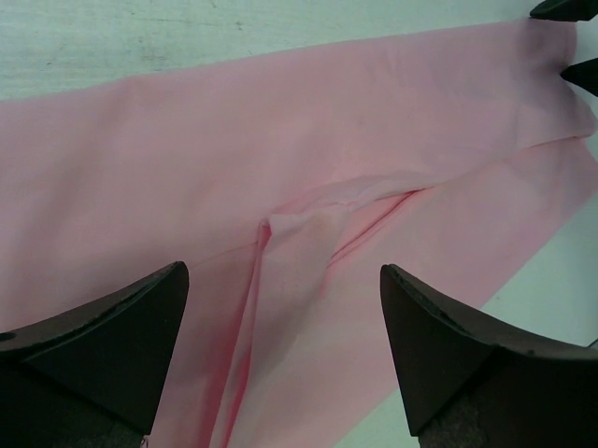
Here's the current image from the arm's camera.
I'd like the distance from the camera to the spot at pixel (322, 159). 0.23 m.
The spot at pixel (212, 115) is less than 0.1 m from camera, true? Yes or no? No.
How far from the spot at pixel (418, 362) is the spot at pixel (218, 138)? 0.15 m.
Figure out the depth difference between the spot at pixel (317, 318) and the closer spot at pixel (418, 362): 0.12 m.
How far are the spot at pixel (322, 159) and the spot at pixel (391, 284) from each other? 0.12 m.
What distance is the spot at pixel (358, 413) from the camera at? 0.23 m.
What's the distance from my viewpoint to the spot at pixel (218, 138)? 0.20 m.
